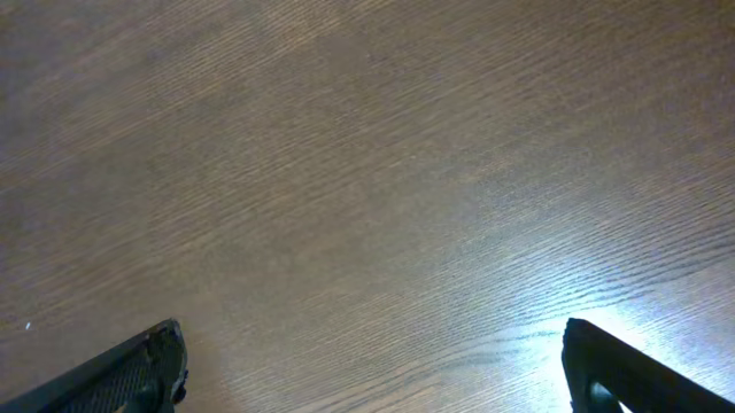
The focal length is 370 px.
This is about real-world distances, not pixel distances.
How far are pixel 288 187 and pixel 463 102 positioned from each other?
0.461 ft

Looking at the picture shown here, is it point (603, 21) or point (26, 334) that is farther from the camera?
point (26, 334)

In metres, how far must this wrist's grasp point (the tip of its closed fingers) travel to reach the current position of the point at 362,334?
0.197

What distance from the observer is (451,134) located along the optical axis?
0.269 metres

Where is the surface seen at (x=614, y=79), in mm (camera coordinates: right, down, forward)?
(180, -90, 264)

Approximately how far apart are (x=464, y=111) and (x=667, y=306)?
0.695ft

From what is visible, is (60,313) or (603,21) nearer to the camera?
(603,21)

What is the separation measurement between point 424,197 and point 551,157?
0.318 ft

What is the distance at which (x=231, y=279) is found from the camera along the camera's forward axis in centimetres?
28.0

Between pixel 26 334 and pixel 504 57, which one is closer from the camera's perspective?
pixel 504 57

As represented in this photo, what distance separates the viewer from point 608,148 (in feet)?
0.880

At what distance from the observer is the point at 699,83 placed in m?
0.264

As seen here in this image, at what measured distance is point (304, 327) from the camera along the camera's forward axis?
28.2cm

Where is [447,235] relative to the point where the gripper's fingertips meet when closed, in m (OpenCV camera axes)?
(0.061, -0.012, 0.180)

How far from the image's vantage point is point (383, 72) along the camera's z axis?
266 millimetres

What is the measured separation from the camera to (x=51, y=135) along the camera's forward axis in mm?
274

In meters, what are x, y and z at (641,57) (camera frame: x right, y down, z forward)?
(0.198, -0.105, 0.263)

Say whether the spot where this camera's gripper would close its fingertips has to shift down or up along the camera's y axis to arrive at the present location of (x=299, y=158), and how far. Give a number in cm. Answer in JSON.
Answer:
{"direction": "up", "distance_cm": 6.9}

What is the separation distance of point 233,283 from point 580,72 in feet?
0.973

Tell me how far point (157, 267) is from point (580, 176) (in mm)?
321

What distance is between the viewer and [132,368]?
7.4cm

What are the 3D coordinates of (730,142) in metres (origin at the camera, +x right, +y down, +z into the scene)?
(0.264, -0.045, 0.267)

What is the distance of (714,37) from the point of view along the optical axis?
26.1cm

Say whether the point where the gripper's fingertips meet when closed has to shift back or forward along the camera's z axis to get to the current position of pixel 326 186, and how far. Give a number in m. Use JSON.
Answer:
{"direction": "forward", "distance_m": 0.178}

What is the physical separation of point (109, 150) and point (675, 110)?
0.414 m
